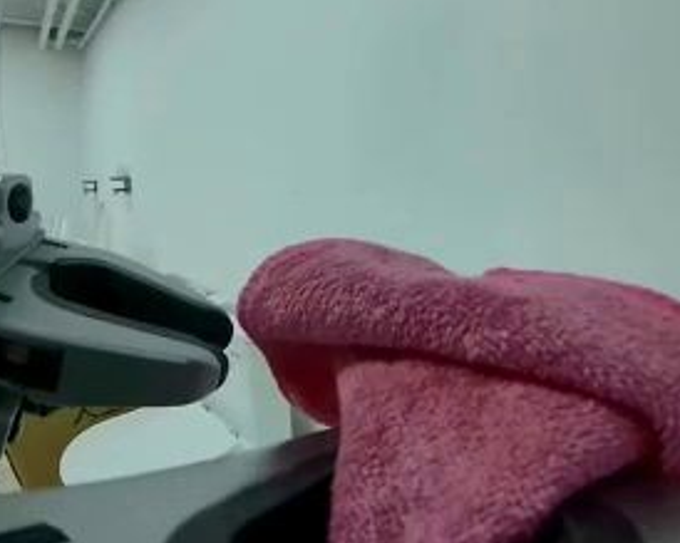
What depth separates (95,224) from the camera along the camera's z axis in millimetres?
3093

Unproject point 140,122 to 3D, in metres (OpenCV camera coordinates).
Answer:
(-1.174, -0.822, 1.987)

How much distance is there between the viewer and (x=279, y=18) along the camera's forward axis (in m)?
1.02

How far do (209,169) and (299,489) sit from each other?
1504 mm

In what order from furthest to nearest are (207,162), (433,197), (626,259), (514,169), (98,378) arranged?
(207,162) > (433,197) > (514,169) > (626,259) > (98,378)

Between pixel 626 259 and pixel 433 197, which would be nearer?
pixel 626 259

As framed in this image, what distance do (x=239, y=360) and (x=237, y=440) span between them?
21.3 cm

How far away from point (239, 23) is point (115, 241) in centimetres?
207.4

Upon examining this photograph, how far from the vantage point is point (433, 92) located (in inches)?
27.55

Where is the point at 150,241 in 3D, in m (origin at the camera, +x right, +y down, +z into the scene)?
(-1.071, -0.151, 2.052)

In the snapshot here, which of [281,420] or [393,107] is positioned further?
[281,420]

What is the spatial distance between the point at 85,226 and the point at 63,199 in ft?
1.26

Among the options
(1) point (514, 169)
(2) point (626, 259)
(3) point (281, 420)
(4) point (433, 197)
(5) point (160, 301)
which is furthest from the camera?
(3) point (281, 420)

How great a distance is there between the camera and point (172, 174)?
170.5 centimetres

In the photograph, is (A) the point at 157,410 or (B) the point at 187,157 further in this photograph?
(B) the point at 187,157

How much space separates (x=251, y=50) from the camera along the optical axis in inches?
44.61

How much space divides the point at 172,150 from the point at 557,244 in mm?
1686

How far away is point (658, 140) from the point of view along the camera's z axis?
42.3 cm

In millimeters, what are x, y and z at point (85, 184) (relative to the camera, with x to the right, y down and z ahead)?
(-2443, -765, 3271)

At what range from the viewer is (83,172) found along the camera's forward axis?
3438mm

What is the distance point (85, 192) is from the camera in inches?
130.13

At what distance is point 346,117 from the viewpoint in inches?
34.61

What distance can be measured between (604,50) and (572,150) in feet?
0.59
